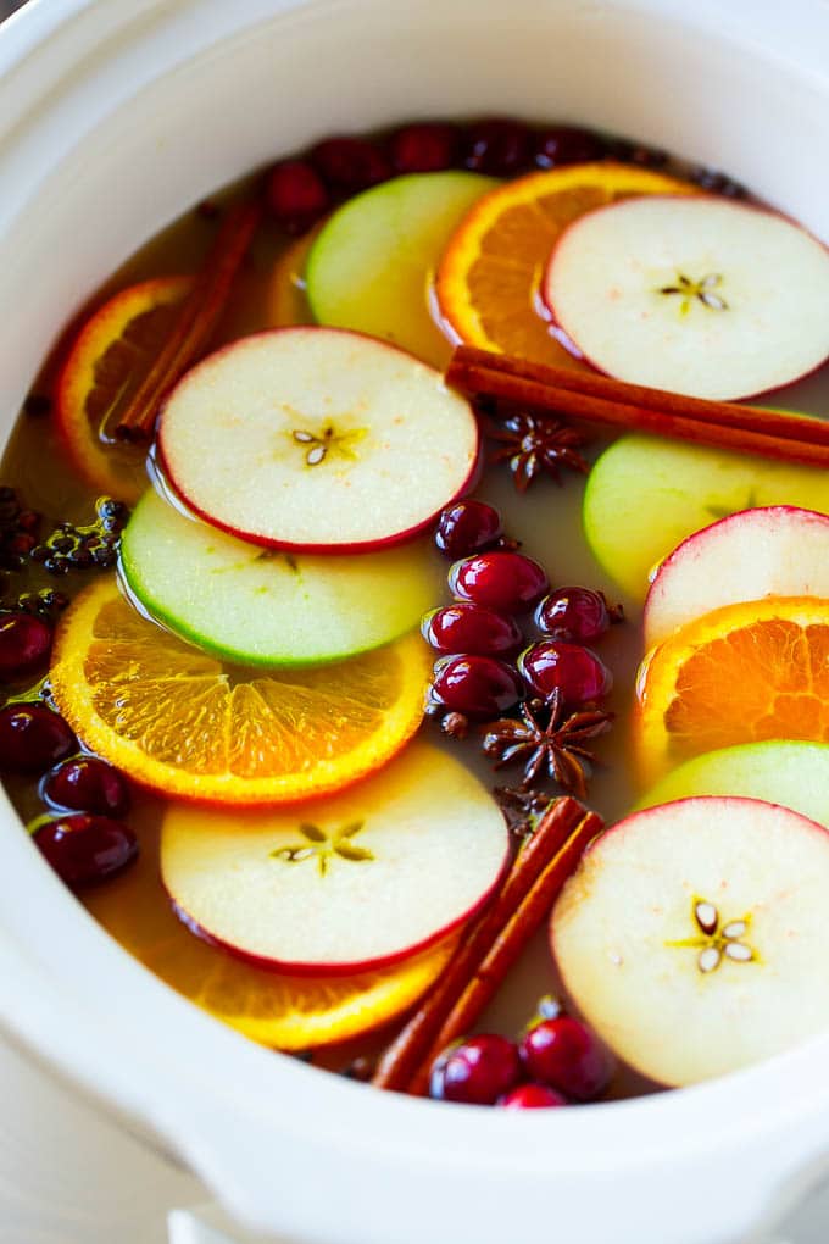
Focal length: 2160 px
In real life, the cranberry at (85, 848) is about 2 centimeters long.
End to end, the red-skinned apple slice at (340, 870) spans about 7 centimeters.
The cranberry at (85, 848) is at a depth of 42 centimeters.
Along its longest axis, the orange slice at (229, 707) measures 8 centimeters.
